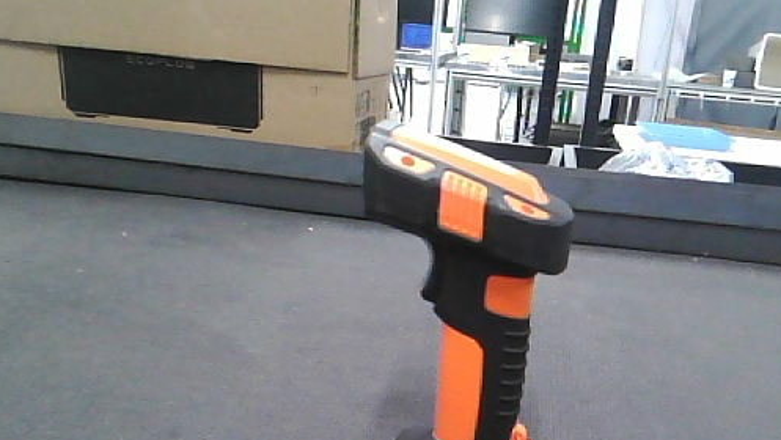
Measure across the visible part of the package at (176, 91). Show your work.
Physical size ≈ 8.5 cm
Endpoints: (173, 129), (180, 59)
Size in the image = √((180 - 173)² + (129 - 59)²) = 70 px
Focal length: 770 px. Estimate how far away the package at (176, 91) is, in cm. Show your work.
Distance from the camera = focal length · physical size / size in the image = 770 · 8.5 / 70 = 93.5 cm
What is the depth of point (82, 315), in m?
0.605
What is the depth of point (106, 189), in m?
0.979
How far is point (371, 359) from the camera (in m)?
0.572
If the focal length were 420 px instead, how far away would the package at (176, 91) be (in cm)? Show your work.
Distance from the camera = focal length · physical size / size in the image = 420 · 8.5 / 70 = 51.0 cm
